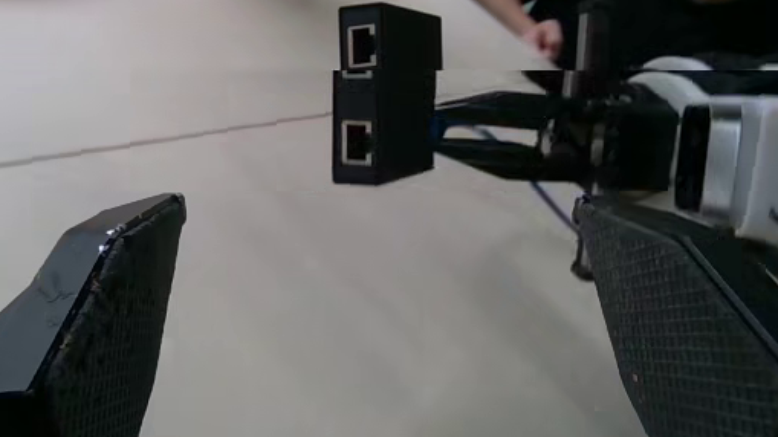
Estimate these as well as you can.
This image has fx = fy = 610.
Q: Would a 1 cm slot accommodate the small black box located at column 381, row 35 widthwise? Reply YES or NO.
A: NO
